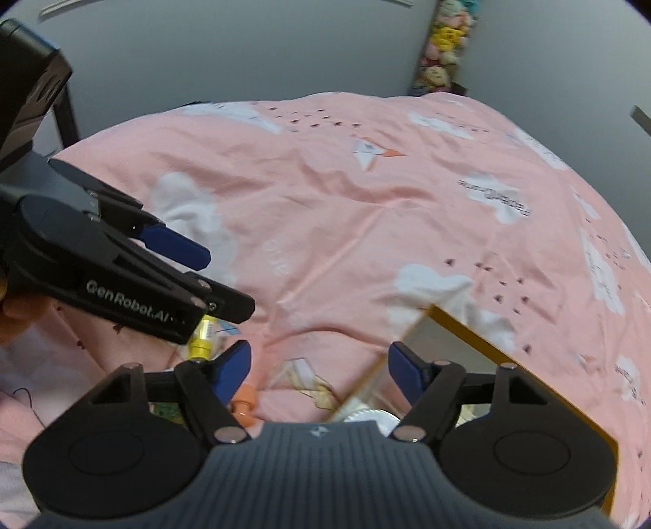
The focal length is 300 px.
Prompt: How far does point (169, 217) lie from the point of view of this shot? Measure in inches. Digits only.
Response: 12.7

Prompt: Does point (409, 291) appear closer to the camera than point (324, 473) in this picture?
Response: Nope.

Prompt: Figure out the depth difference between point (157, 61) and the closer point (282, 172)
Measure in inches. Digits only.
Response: 18.3

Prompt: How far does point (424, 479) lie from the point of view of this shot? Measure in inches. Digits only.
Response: 1.7

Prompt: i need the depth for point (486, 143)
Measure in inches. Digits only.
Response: 26.7

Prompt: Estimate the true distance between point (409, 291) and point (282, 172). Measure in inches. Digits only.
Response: 9.4

